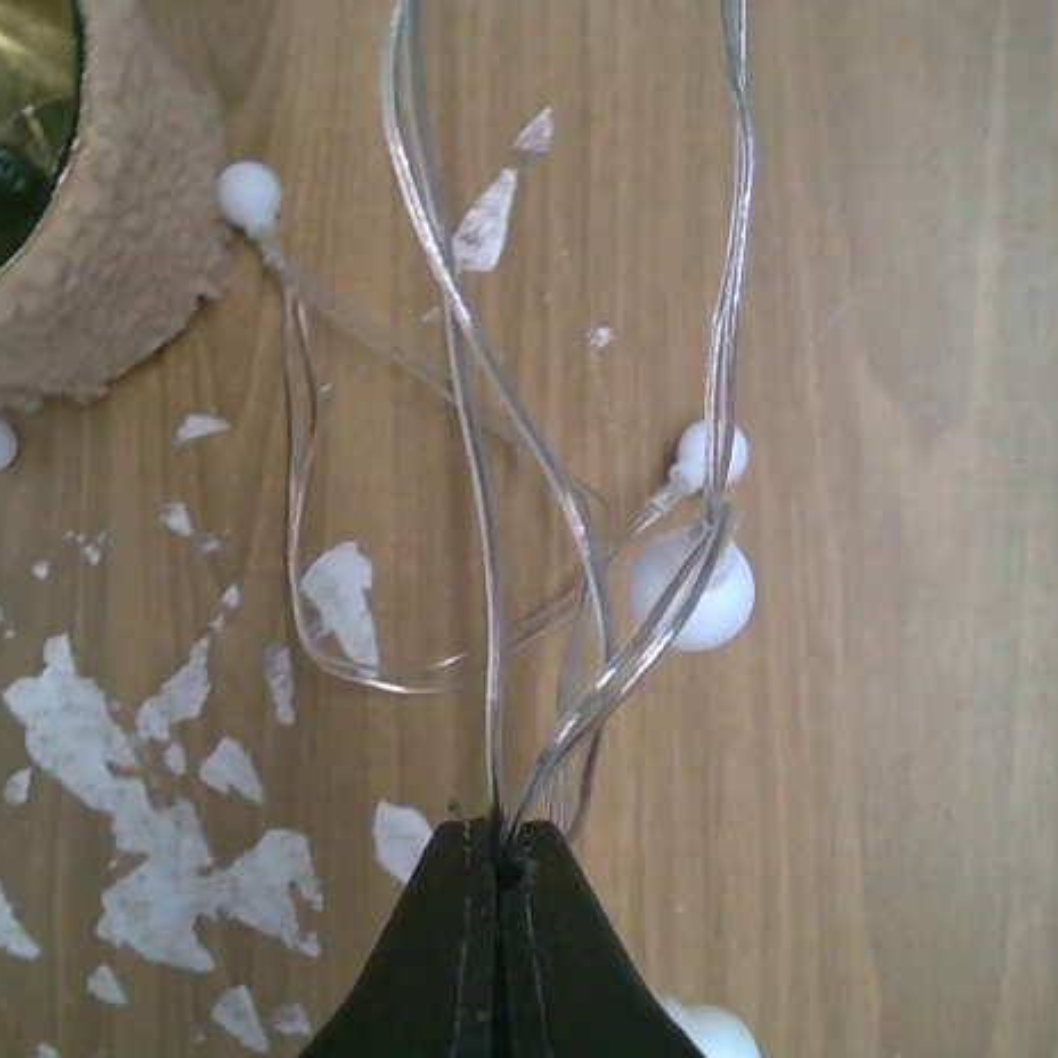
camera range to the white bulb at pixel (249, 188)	8.7 inches
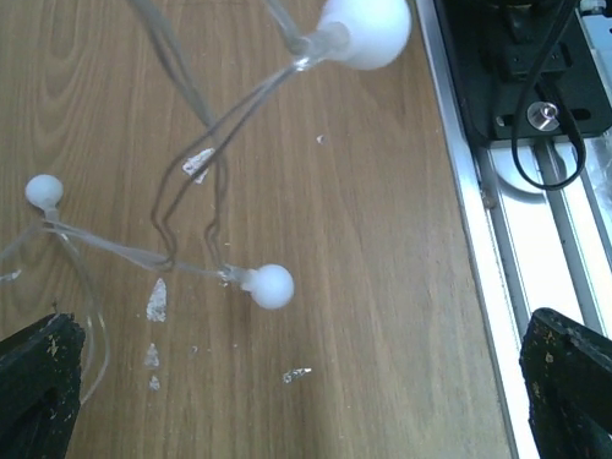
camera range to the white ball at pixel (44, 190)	9.0 inches
